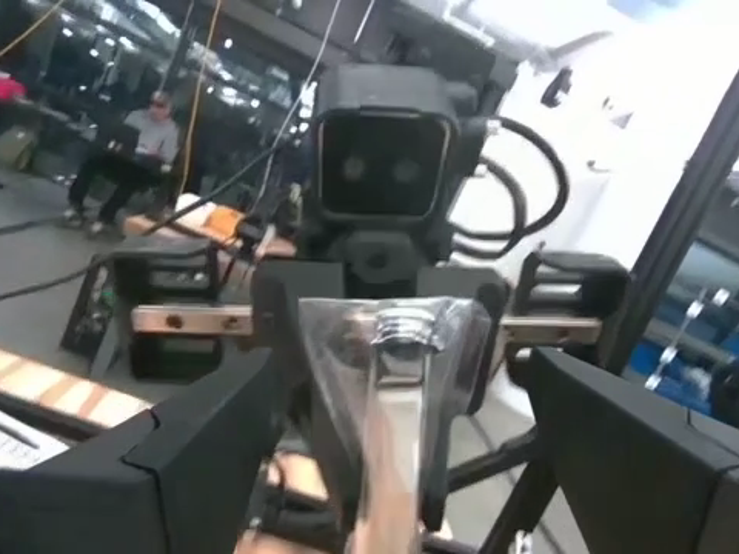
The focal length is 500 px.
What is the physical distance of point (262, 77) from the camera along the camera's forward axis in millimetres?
4216

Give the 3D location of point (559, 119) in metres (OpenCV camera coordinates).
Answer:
(1.668, -1.385, 4.394)

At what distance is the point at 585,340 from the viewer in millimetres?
194

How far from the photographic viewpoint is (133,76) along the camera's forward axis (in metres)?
4.027

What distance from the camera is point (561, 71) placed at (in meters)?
4.300

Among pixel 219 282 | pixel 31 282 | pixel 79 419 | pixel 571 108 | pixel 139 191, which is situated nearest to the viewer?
pixel 219 282

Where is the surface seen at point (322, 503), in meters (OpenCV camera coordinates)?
(-0.060, 0.287, 0.624)

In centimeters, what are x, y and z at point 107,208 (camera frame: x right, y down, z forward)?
(-201.4, -52.5, 378.4)

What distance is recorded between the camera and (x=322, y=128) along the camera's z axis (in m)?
0.169

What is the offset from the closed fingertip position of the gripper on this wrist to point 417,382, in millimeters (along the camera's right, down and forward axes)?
(2, 3, 1)

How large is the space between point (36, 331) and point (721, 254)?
5319 mm

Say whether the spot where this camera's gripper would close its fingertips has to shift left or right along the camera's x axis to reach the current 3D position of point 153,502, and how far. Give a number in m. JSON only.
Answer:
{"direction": "left", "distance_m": 0.033}

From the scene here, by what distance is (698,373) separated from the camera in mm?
4521

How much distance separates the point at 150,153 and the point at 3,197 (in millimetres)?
1174

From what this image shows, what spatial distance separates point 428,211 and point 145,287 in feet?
0.357

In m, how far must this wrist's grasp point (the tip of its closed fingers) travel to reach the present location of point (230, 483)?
0.045

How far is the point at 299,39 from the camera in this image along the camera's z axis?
13.884 ft

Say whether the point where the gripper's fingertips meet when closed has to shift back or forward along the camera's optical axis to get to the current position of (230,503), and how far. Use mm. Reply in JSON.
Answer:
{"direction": "back", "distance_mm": 29}

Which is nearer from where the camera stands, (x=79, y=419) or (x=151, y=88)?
(x=79, y=419)

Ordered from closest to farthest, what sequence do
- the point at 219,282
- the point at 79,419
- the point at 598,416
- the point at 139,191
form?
the point at 598,416
the point at 219,282
the point at 79,419
the point at 139,191

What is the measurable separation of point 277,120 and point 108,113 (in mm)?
1349

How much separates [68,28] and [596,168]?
4.470m

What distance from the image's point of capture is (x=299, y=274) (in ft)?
0.550

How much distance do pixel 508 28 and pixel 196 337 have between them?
4671 mm

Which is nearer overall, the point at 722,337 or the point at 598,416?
the point at 598,416

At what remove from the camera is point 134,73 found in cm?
402.8

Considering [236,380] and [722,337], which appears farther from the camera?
[722,337]
